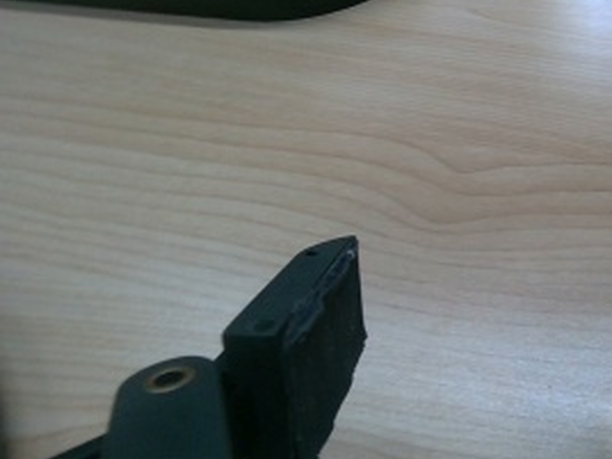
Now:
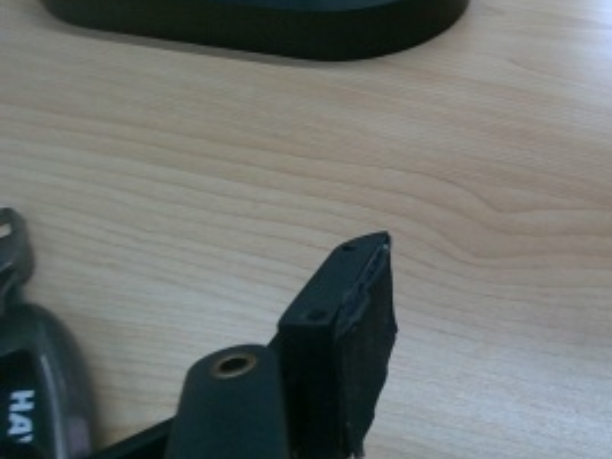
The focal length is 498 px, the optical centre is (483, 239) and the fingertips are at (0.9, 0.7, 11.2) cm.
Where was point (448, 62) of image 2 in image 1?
[402, 16]
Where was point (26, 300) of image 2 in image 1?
out of view
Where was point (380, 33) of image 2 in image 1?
out of view
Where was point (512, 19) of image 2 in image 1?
out of view
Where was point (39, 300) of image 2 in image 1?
out of view
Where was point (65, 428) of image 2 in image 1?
out of view
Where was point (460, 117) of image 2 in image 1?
[415, 73]
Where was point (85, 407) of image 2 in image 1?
out of view
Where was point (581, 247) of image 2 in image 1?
[549, 206]
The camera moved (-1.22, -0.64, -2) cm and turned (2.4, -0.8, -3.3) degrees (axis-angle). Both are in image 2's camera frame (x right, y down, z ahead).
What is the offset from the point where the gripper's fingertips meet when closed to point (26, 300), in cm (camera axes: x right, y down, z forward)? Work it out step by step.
In image 1: out of view, so can't triangulate
Estimated depth ≈ 18.6 cm
Right of the camera = (x - centre x) * depth / focal length = (26 - 483) * 18.6 / 498 = -17.1 cm
Down from the camera = (y - centre y) * depth / focal length = (300 - 239) * 18.6 / 498 = 2.3 cm
From the fingertips = (right, down, depth) - fingertips = (-17.1, 2.3, 18.6) - (0.9, 0.7, 11.2) = (-18.0, 1.6, 7.4) cm
Would closing now pinch that exact spot? no
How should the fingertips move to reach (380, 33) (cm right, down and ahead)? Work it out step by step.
In image 1: out of view, so can't triangulate
Estimated depth ≈ 26.9 cm
Right of the camera = (x - centre x) * depth / focal length = (380 - 483) * 26.9 / 498 = -5.6 cm
Down from the camera = (y - centre y) * depth / focal length = (33 - 239) * 26.9 / 498 = -11.1 cm
From the fingertips = (right, down, depth) - fingertips = (-5.6, -11.1, 26.9) - (0.9, 0.7, 11.2) = (-6.5, -11.8, 15.7) cm
Would closing now pinch that exact spot? no
